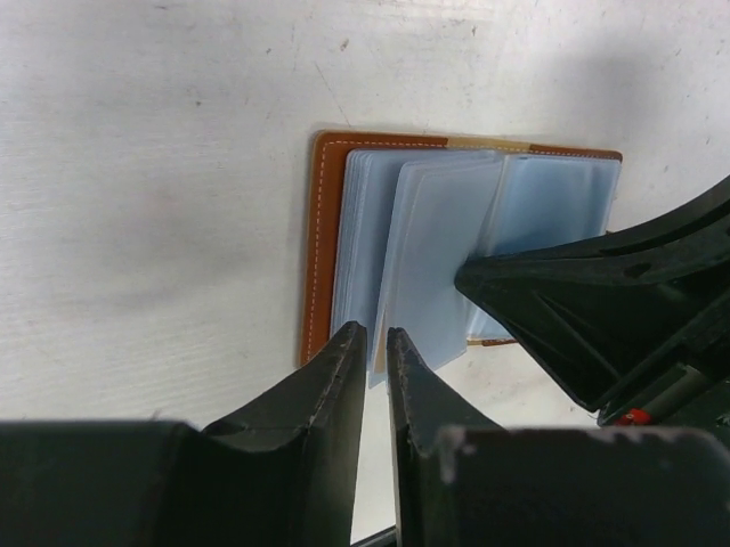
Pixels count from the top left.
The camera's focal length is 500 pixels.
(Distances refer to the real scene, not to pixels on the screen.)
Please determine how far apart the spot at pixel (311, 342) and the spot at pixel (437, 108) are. around 10.8 cm
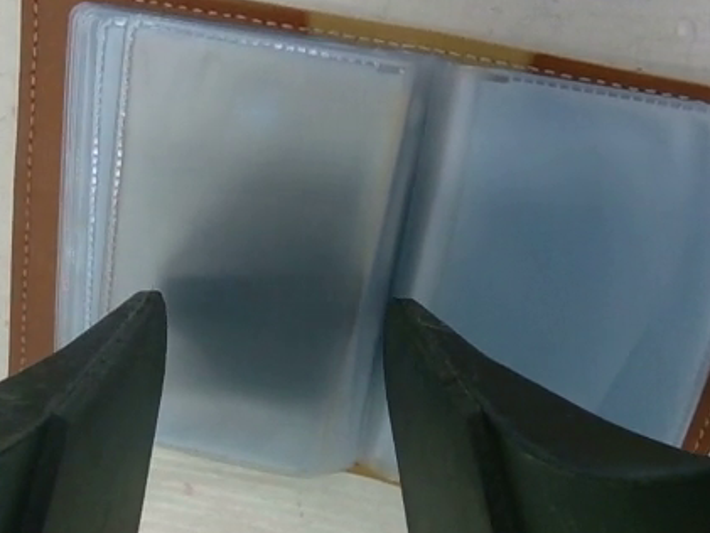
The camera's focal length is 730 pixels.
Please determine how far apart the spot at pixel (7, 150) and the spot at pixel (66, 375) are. around 8.3 cm
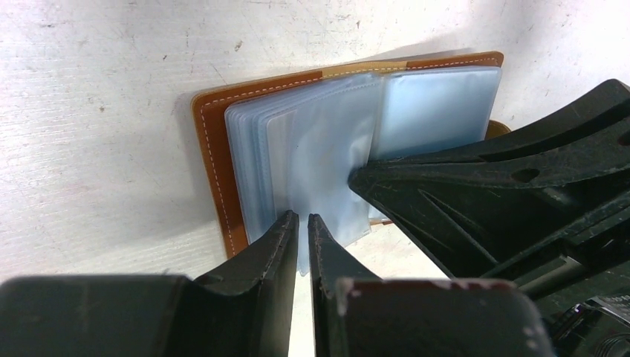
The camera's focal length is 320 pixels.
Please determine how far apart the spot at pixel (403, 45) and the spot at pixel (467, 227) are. around 9.3 cm
